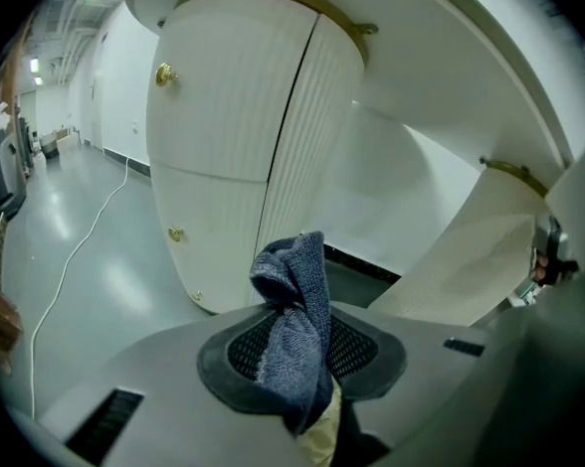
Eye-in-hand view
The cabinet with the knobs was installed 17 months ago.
### I need to know which of the cloth at (293,320) and pixel (215,144) is farther from the camera. Reply in plain English.
I'd go with pixel (215,144).

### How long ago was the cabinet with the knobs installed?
The cabinet was installed 17 months ago.

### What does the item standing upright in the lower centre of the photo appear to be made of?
Soft terry fabric

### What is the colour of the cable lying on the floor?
White

### Quick check: how far is pixel (230,155) from pixel (398,154)? Reply in plain English.
629mm

### Identify the one closer to the camera: pixel (398,154) or pixel (220,237). Reply in plain English.
Pixel (220,237), I think.

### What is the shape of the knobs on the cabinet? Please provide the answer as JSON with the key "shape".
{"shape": "round"}

